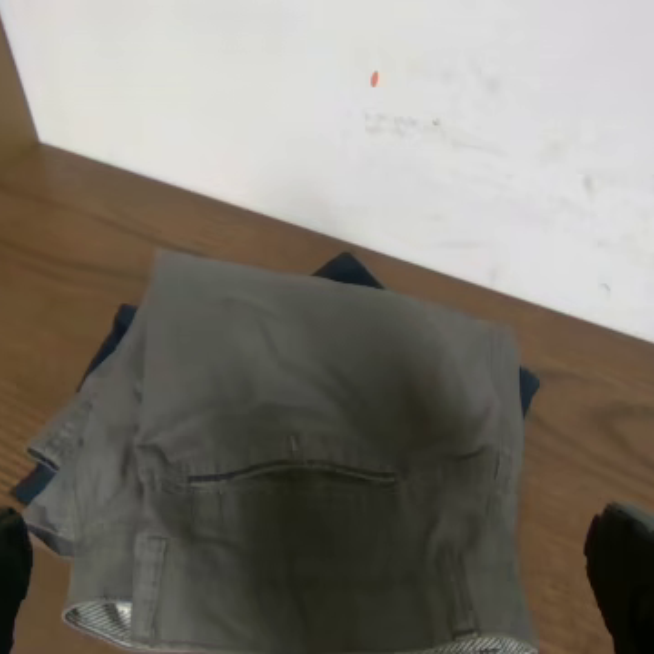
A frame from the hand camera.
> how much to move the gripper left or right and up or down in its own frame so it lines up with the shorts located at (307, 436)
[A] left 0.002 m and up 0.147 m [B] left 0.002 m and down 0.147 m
[B]
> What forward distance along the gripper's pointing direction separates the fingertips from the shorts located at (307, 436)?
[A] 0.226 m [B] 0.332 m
[A]
